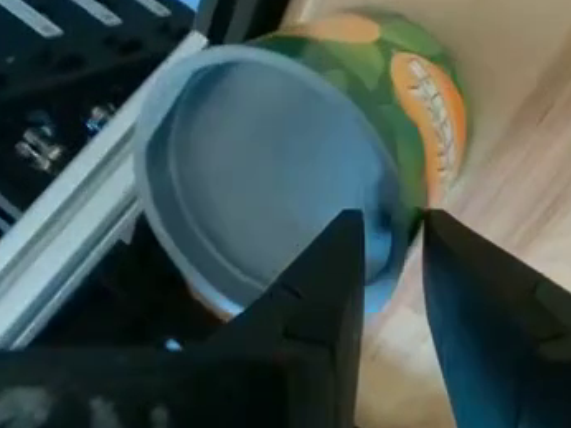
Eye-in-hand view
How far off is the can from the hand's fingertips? ~3.2cm
